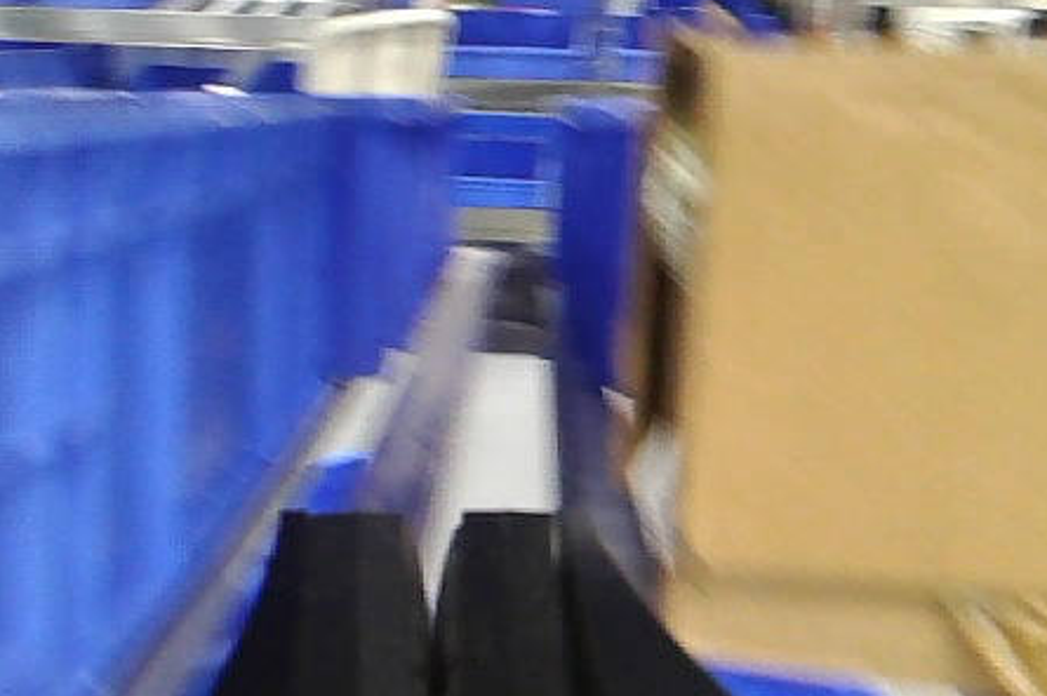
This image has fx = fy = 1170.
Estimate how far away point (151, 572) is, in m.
0.379
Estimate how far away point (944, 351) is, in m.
0.329
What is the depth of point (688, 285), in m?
0.343
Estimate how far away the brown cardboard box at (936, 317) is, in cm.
32.6
